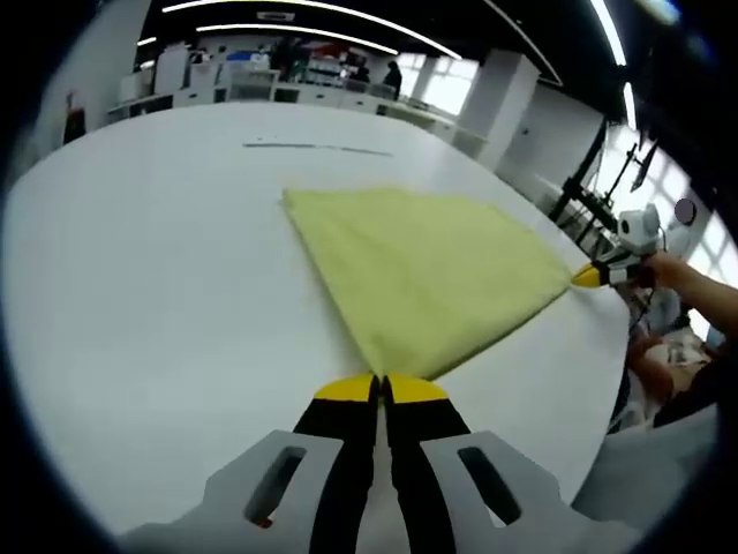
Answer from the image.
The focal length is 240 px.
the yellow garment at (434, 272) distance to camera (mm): 202
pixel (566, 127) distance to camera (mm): 2909
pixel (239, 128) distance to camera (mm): 390
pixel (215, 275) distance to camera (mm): 145
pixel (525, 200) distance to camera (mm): 619
